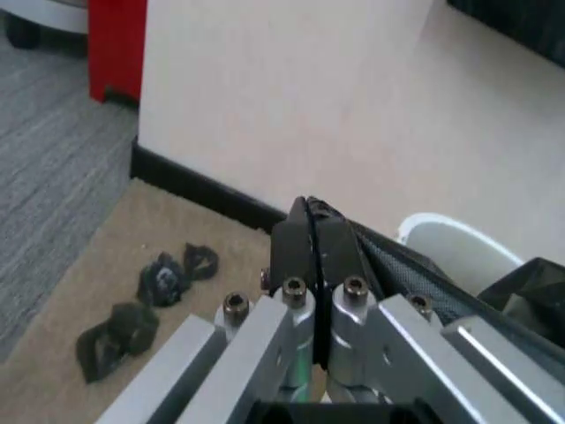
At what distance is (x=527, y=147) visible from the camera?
0.48 metres

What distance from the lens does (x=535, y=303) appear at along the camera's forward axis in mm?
259

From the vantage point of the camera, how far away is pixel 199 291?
46.6cm

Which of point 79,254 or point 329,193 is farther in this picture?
point 329,193

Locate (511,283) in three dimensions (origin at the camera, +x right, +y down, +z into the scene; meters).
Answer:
(0.222, 0.050, 0.276)

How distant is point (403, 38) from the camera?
0.43 metres

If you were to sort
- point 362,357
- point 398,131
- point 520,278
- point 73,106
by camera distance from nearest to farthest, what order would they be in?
point 362,357
point 520,278
point 398,131
point 73,106

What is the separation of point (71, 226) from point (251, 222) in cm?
30.2

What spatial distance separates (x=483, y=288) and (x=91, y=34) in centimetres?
75.7

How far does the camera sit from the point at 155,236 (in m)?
0.49

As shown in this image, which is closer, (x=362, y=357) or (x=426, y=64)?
(x=362, y=357)

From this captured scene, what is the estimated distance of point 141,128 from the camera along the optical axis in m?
0.52

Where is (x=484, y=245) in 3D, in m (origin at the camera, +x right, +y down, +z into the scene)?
(0.217, 0.024, 0.305)

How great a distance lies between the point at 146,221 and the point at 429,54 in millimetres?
507

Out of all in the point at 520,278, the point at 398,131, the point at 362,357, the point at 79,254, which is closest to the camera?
the point at 362,357

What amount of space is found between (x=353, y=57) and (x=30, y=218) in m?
0.53

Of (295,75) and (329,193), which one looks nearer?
(295,75)

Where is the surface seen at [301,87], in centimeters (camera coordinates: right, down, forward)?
(3.3, -15.6, 47.1)

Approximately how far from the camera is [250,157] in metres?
0.53

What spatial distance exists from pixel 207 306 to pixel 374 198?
0.34m

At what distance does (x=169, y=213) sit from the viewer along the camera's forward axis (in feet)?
1.75

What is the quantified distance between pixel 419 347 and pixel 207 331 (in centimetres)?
5.3

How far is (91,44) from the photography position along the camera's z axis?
599mm
